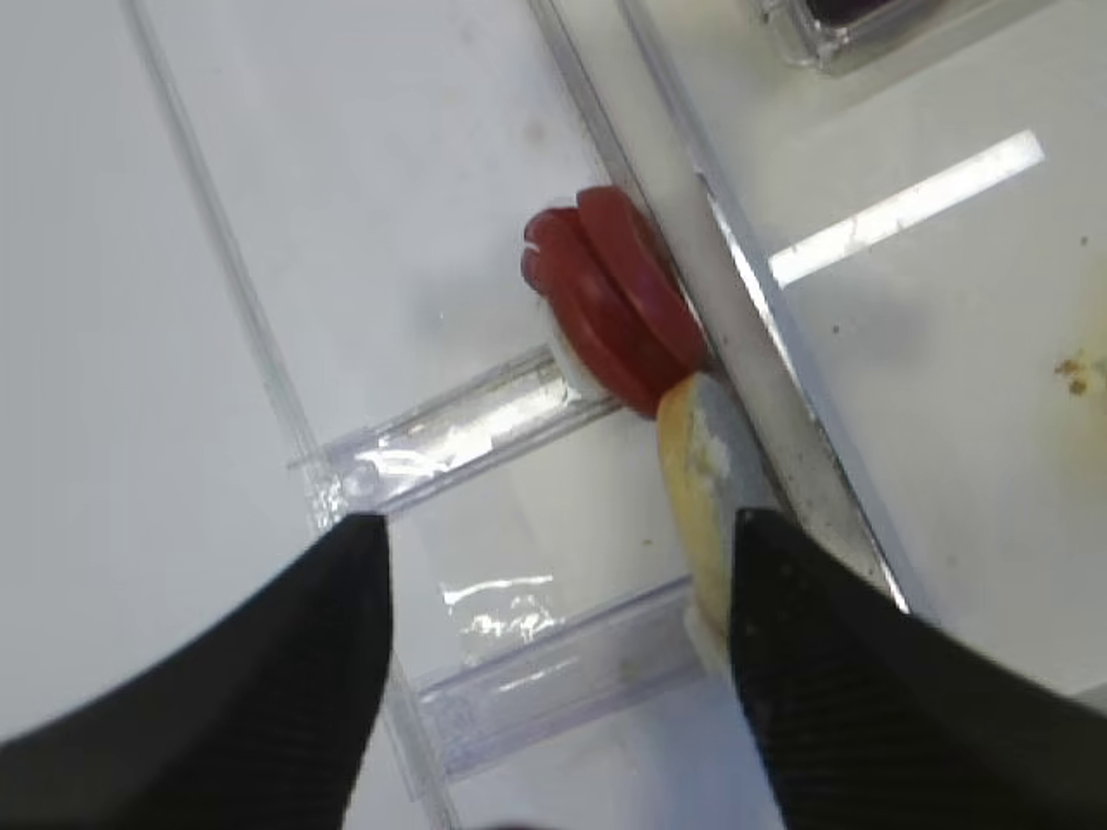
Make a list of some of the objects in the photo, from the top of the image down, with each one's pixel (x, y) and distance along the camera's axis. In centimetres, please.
clear plastic tray: [365, 182], 36.0 cm
clear plastic tray: [922, 229], 30.1 cm

